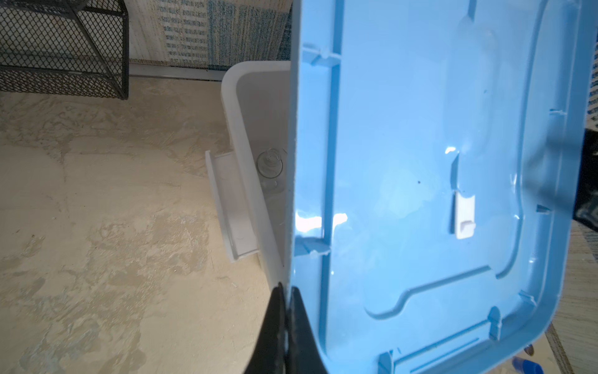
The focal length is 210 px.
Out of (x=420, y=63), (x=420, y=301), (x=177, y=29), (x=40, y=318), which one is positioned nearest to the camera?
(x=420, y=63)

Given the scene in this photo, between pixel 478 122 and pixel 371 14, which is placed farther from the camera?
pixel 478 122

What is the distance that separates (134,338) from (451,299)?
32.8 centimetres

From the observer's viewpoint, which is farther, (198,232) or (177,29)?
(177,29)

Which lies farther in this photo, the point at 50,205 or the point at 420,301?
the point at 50,205

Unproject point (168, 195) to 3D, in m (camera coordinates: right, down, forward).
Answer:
(-0.172, 0.021, 0.306)

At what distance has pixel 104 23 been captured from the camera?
270 mm

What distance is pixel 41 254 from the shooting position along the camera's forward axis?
0.245 meters

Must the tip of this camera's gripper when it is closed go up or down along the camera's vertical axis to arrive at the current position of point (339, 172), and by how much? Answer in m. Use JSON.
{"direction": "up", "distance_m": 0.054}

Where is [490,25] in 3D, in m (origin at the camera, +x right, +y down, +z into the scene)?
(0.126, -0.089, 0.128)

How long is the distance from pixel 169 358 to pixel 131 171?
0.771 feet

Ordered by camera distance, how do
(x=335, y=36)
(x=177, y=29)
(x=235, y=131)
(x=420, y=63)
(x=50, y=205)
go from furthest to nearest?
1. (x=177, y=29)
2. (x=50, y=205)
3. (x=235, y=131)
4. (x=420, y=63)
5. (x=335, y=36)

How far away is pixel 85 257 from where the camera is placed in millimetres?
256

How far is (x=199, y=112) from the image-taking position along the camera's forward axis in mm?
360

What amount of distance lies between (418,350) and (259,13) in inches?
17.09

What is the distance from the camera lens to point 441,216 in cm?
13.2

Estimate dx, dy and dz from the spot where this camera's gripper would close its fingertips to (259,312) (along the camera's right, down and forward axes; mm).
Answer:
(-38, 127, 208)

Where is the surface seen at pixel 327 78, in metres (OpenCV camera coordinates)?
(0.018, -0.042, 0.093)

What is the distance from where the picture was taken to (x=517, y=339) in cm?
15.9

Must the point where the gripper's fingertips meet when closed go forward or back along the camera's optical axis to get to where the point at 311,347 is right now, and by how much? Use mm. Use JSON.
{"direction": "back", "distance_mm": 33}

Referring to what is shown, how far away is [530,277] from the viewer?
0.570 feet

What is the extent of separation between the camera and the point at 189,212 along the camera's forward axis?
309 millimetres

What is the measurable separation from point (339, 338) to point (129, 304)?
0.269 metres

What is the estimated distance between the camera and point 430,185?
0.126 metres

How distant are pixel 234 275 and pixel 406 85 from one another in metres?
0.298

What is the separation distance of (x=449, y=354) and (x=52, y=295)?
1.287 ft

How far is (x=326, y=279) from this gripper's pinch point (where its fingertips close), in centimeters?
2.5
